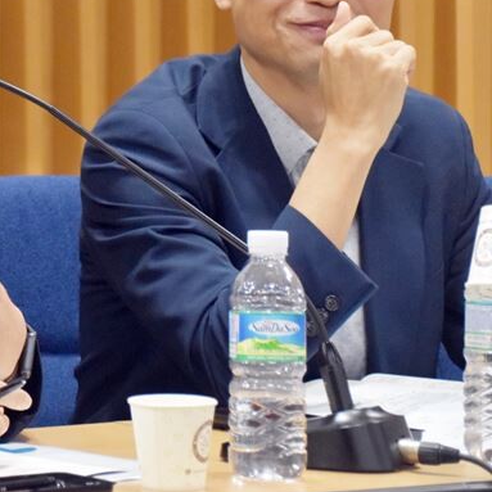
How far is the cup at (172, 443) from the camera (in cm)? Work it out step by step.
Edge pixels: (172, 394), (172, 491)
Actual span ≈ 7.9 cm
Apparent span = 491 − 394 = 97 px
Focal length ≈ 3730 px
Distance = focal length × actual span ÷ apparent span = 3730 × 7.9 ÷ 97 = 303.8 cm
